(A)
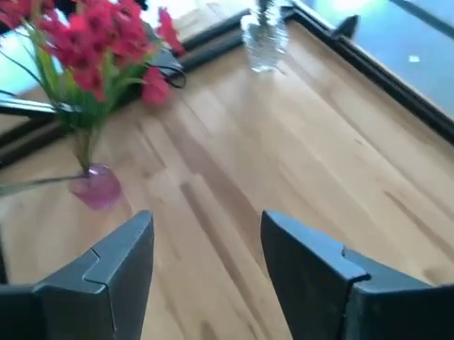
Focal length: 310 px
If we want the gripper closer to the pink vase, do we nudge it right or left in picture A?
Left.
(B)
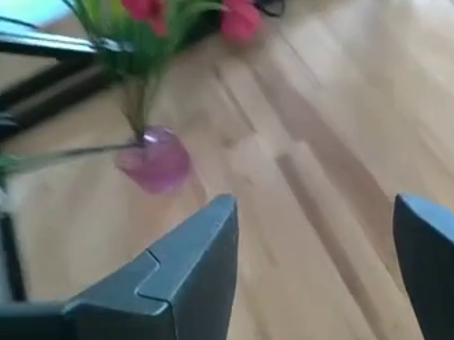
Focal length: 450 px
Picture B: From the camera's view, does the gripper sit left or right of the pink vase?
Right.
